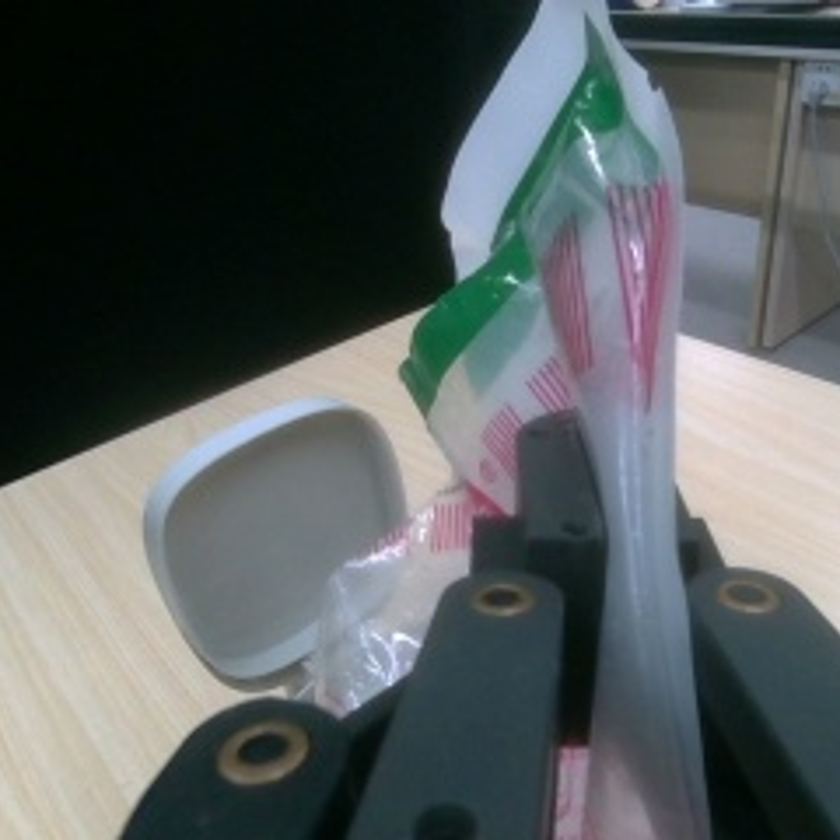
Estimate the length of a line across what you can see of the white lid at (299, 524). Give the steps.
Actual span ≈ 7.5 cm
Edge pixels: (163, 593), (397, 476)
Span in pixels = sqrt((397 - 163)^2 + (593 - 476)^2) = 262 px
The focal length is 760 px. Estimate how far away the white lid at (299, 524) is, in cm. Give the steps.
Distance from the camera = focal length * actual span / span in pixels = 760 * 7.5 / 262 = 21.8 cm
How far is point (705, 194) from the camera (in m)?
1.90
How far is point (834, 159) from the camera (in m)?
1.64
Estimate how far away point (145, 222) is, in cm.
68.1
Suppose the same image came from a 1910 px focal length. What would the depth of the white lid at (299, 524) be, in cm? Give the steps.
Distance from the camera = focal length * actual span / span in pixels = 1910 * 7.5 / 262 = 54.7 cm
